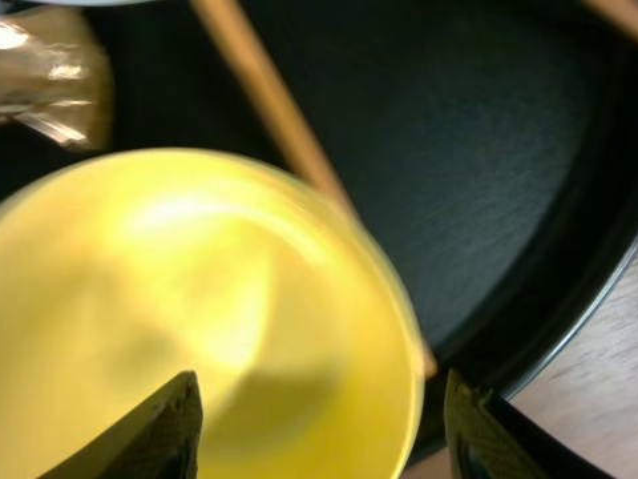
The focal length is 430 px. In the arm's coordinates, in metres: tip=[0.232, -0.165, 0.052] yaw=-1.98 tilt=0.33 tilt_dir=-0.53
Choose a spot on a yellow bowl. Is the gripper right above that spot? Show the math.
Yellow bowl: at (168, 261)
Going straight down, the gripper lands at: (317, 320)
Error right in the picture ≈ -0.049 m
Error up in the picture ≈ 0.020 m
Picture right, in the arm's axes = (cos(yaw), sin(yaw)) = (cos(-1.98), sin(-1.98)) = (-0.398, -0.917)
Picture up, in the arm's axes = (-sin(yaw), cos(yaw)) = (0.917, -0.398)
Move = error right · picture right + error up · picture up = -0.049 · (-0.398, -0.917) + 0.020 · (0.917, -0.398) = (0.038, 0.037) m
Target = tip + move = (0.232, -0.165) + (0.038, 0.037) = (0.270, -0.128) m
Length of the move = √(0.038² + 0.037²) = 0.053 m
Lined up (within 0.02 m)? 0.053 ≥ 0.02, so no
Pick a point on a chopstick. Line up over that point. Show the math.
Chopstick: at (223, 19)
Going straight down, the gripper lands at: (317, 320)
Error right in the picture ≈ -0.026 m
Error up in the picture ≈ 0.089 m
Picture right, in the arm's axes = (cos(yaw), sin(yaw)) = (cos(-1.98), sin(-1.98)) = (-0.398, -0.917)
Picture up, in the arm's axes = (-sin(yaw), cos(yaw)) = (0.917, -0.398)
Move = error right · picture right + error up · picture up = -0.026 · (-0.398, -0.917) + 0.089 · (0.917, -0.398) = (0.092, -0.012) m
Target = tip + move = (0.232, -0.165) + (0.092, -0.012) = (0.324, -0.177) m
Length of the move = √(0.092² + (-0.012)²) = 0.093 m
Lined up before moving (within 0.02 m)? 0.093 ≥ 0.02, so no
